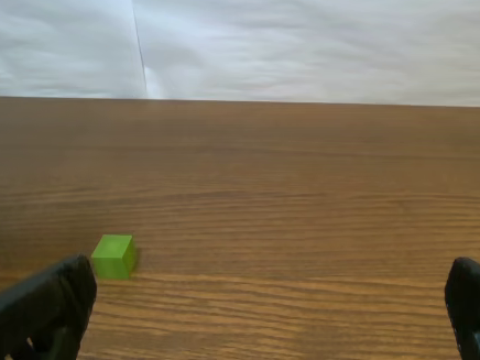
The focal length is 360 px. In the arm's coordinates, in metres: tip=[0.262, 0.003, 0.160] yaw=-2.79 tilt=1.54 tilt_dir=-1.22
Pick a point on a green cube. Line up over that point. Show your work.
Green cube: pixel (113, 257)
Where the gripper would land: below the picture
Error right in the picture ≈ -0.131 m
Error up in the picture ≈ 0.148 m
Picture right, in the arm's axes = (cos(yaw), sin(yaw)) = (cos(-2.79), sin(-2.79)) = (-0.939, -0.344)
Picture up, in the arm's axes = (-sin(yaw), cos(yaw)) = (0.344, -0.939)
Move = error right · picture right + error up · picture up = -0.131 · (-0.939, -0.344) + 0.148 · (0.344, -0.939) = (0.174, -0.094) m
Goal = tip + move = (0.262, 0.003) + (0.174, -0.094) = (0.436, -0.091) m
Length of the move = √(0.174² + (-0.094)²) = 0.198 m
Lined up before moving (within 0.02 m)? 0.198 ≥ 0.02, so no
